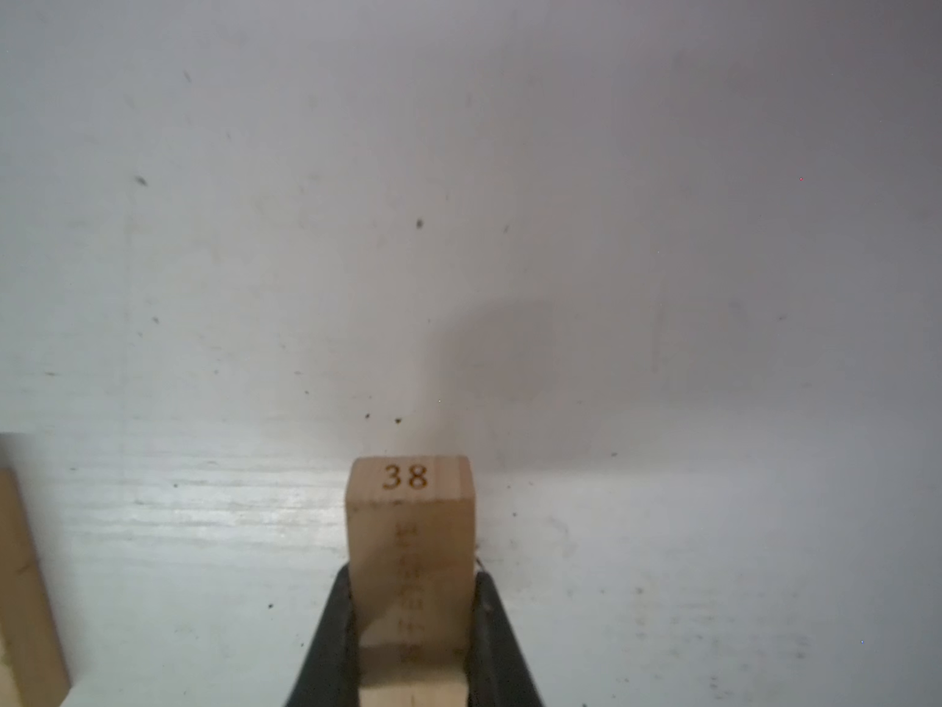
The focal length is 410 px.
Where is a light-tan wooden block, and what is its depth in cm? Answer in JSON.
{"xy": [410, 496], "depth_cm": 7.4}
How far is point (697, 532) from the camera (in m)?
0.127
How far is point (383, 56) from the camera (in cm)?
9.2
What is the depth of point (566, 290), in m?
0.107
